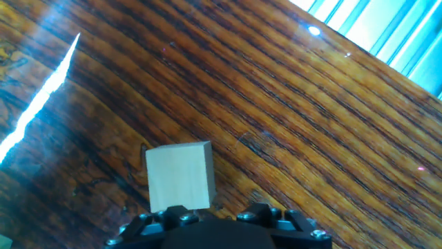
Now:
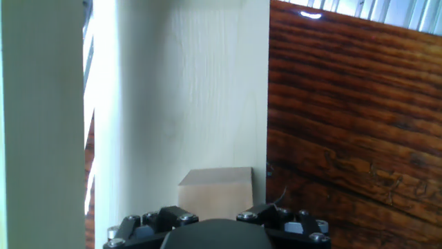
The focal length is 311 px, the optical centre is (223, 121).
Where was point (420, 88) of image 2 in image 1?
[298, 105]
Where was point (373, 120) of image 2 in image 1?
[220, 126]
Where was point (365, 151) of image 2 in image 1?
hidden
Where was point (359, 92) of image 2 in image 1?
[216, 80]
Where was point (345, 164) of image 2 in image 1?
hidden
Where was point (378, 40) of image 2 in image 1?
[266, 17]
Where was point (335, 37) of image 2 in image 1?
out of view
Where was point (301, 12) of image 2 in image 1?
out of view
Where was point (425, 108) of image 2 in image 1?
[294, 135]
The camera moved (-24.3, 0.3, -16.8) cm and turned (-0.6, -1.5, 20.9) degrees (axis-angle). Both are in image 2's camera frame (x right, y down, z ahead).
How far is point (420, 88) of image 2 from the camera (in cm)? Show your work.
In image 1: (298, 105)
Lens distortion: small
Corrected for the turn = (298, 105) rotated by (0.6, 1.5, -20.9) degrees = (295, 74)
Disparity in x = 295 - 420 = -125 px
Pixels from centre = 295 - 223 = 72 px
Depth = (focal length * move right - pixels from centre * move ahead) / disparity = (311 * (-24.3) - 72 * (-16.8)) / (-125) = (-7557.3 - (-1209.6)) / (-125) = -6347.7 / (-125) = 50.8 cm
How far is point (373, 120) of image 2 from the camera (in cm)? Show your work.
In image 1: (220, 126)
Lens distortion: small
Corrected for the turn = (220, 126) rotated by (0.6, 1.5, -20.9) degrees = (229, 122)
Disparity in x = 229 - 373 = -144 px
Pixels from centre = 229 - 223 = 6 px
Depth = (focal length * move right - pixels from centre * move ahead) / disparity = (311 * (-24.3) - 6 * (-16.8)) / (-144) = (-7557.3 - (-100.8)) / (-144) = -7456.5 / (-144) = 51.8 cm
